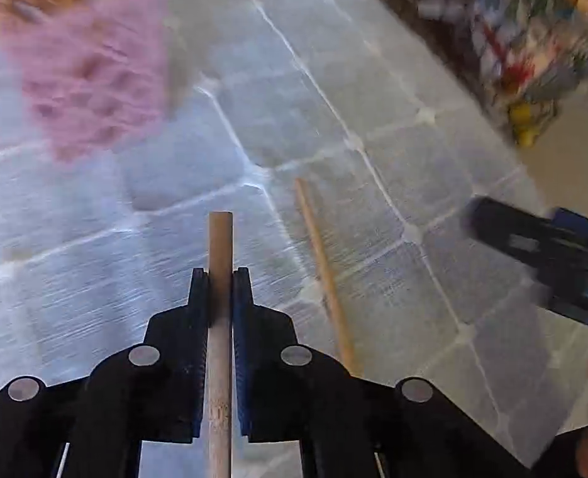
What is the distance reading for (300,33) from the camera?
26.8cm

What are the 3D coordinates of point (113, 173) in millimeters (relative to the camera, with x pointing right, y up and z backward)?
(-98, 34, -193)

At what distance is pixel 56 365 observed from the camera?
0.154 metres

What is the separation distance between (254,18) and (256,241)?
0.179 meters

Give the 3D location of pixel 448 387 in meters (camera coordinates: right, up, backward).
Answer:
(0.093, -0.089, -0.204)

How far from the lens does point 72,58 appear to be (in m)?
0.123

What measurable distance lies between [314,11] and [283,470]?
0.324m

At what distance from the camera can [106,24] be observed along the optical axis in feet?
0.394

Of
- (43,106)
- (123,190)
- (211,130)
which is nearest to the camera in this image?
(43,106)

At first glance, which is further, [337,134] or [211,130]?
[337,134]

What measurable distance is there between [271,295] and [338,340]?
0.139 feet

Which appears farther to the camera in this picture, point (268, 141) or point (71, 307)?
point (268, 141)

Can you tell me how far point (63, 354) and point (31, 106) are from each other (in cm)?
11.7

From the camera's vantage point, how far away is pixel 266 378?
7.1 centimetres

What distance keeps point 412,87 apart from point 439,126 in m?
0.039

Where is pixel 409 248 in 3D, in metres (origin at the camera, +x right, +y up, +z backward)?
(0.071, -0.007, -0.229)

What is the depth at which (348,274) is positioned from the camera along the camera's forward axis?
0.697ft

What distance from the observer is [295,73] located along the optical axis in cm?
25.3

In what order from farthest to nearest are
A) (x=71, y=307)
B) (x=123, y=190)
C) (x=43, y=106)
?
(x=123, y=190)
(x=71, y=307)
(x=43, y=106)

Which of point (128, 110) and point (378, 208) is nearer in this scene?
point (128, 110)

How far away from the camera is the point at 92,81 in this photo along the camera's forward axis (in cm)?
14.4

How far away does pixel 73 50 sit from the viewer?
121 mm

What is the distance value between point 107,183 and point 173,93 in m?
0.074
